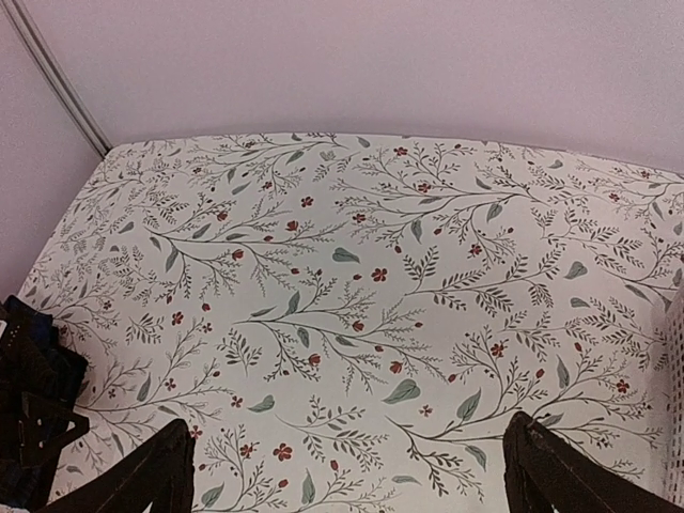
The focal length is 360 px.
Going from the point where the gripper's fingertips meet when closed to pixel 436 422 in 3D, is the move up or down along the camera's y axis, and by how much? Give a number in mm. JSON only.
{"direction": "down", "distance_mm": 93}

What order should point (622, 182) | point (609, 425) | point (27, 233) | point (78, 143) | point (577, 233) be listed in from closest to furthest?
point (609, 425)
point (577, 233)
point (622, 182)
point (27, 233)
point (78, 143)

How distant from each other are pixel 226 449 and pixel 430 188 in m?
0.367

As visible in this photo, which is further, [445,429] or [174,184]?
[174,184]

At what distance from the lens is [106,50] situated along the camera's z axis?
0.469 metres

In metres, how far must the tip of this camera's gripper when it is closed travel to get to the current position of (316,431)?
0.232

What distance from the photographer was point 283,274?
0.398 metres

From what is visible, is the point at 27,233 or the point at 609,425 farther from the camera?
the point at 27,233

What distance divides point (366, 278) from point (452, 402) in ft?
0.504

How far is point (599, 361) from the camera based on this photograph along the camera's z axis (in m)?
0.281

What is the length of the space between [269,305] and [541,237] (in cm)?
30.9

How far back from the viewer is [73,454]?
0.302 meters

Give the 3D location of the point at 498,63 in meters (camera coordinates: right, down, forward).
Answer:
(0.193, -0.238, 0.384)

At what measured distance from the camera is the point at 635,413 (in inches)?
9.60

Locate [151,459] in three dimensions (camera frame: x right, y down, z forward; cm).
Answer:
(-4.6, 4.9, 6.9)

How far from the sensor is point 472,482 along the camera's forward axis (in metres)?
0.250

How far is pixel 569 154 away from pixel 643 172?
0.412ft

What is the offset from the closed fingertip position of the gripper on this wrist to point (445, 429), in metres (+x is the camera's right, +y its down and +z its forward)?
(0.086, 0.098, 0.188)

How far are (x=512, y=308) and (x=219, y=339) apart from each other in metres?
0.302

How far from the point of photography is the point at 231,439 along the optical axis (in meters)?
0.303

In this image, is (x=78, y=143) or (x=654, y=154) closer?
(x=654, y=154)

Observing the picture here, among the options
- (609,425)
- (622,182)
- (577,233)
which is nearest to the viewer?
(609,425)

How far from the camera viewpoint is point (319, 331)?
353 millimetres

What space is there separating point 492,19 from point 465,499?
491 mm

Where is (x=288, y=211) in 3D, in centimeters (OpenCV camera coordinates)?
(-7.0, -5.4, 45.1)

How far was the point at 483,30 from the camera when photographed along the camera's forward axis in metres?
0.354

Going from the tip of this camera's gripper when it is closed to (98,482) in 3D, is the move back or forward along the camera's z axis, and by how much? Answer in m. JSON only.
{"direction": "back", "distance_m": 0.038}
